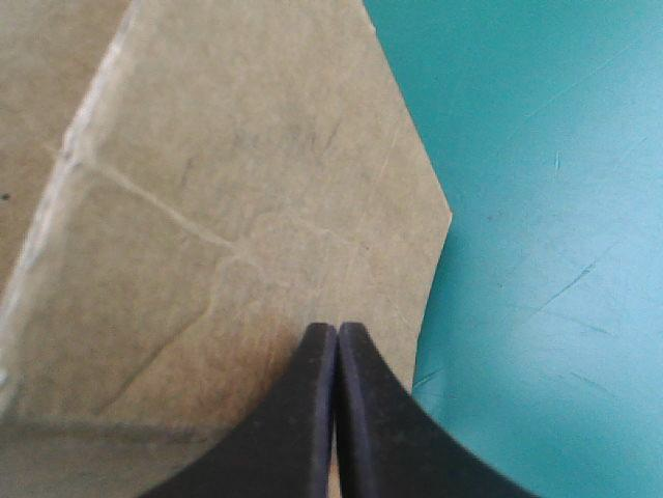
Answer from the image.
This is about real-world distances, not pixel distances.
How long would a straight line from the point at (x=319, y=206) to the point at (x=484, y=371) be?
0.140 metres
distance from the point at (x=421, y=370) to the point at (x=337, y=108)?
0.155 metres
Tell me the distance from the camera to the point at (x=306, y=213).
0.124 metres
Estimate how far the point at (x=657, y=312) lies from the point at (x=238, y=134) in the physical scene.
0.188 metres
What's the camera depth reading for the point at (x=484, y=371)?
0.228 metres
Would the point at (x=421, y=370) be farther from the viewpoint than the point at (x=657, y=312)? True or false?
True
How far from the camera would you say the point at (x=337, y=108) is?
0.129 metres
